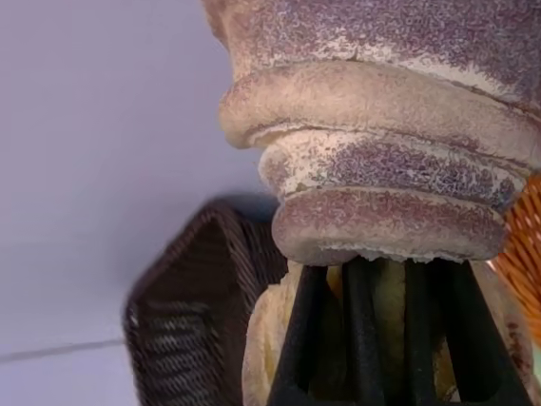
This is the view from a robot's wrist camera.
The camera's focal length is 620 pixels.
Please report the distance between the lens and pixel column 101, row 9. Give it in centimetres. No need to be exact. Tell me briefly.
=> Measured from the camera, pixel column 101, row 9 is 29 centimetres away.
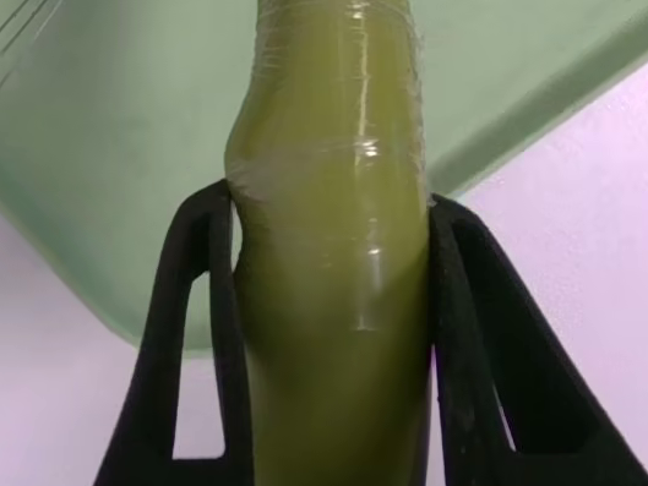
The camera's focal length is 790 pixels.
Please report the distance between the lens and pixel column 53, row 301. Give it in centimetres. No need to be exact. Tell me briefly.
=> Measured from the camera, pixel column 53, row 301 is 24 centimetres away.
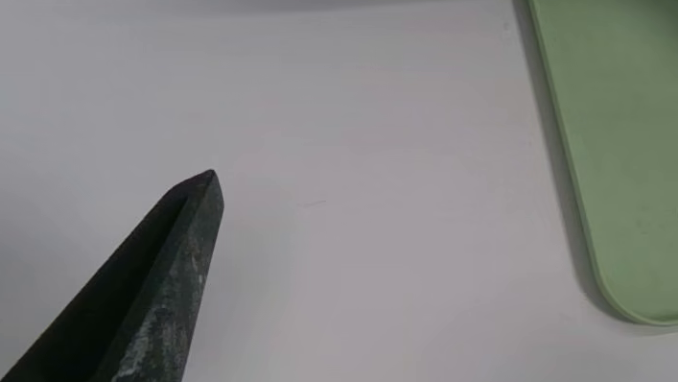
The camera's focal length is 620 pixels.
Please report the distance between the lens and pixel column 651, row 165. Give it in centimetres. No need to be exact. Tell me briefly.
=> Measured from the camera, pixel column 651, row 165 is 36 centimetres away.
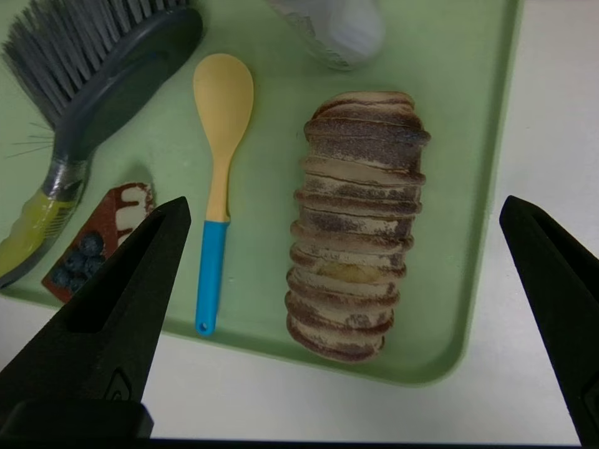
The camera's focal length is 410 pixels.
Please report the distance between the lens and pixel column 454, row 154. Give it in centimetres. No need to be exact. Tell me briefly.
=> Measured from the camera, pixel column 454, row 154 is 23 centimetres away.
